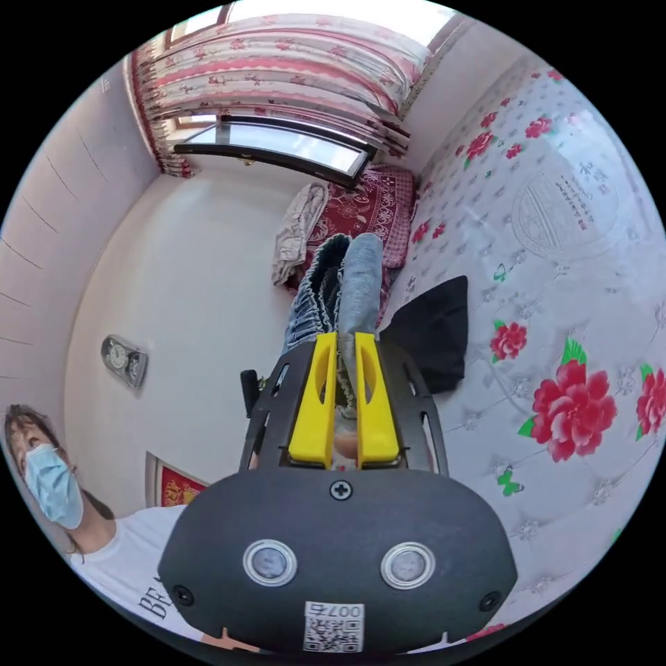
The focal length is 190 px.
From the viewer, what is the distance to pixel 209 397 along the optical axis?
1054 mm

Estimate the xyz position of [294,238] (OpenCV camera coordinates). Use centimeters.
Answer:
(-19.6, -49.2, 84.6)

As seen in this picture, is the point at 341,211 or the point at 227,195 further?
the point at 227,195

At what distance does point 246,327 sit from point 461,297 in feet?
3.81

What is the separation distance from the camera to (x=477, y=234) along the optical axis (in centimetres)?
42.1

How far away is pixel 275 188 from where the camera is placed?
1.30 meters

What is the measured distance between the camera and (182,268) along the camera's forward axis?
1.09 m

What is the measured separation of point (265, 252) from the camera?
124.6cm

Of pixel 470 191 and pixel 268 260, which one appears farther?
pixel 268 260

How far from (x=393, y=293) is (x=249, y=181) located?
161.2 cm

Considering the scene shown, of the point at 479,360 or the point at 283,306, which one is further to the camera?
the point at 283,306

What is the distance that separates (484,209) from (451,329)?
1.355 ft

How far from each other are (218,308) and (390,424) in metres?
1.35

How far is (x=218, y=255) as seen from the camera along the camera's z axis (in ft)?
3.83

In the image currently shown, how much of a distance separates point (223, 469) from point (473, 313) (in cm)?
153.8

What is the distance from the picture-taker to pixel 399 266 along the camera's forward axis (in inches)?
34.28

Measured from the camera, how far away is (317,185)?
892 millimetres

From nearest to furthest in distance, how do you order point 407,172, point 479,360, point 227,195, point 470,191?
point 479,360
point 470,191
point 407,172
point 227,195

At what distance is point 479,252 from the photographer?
0.40 m

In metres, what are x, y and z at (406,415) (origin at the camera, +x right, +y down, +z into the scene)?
(0.028, 0.029, 0.070)

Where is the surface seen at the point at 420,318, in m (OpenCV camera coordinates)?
(0.248, -0.067, 0.536)

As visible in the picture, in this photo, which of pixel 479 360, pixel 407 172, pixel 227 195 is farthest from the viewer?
pixel 227 195

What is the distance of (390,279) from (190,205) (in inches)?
69.35
